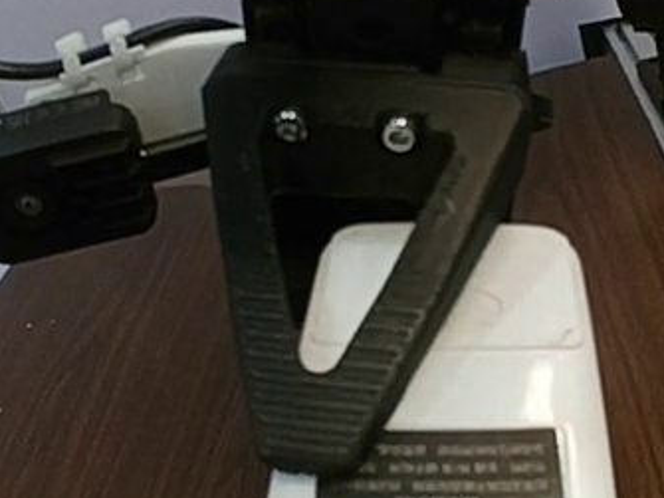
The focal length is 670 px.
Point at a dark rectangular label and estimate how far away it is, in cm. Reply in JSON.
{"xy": [435, 477], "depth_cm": 9.4}
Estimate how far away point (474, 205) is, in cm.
11.8
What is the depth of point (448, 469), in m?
0.10
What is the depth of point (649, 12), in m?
0.39
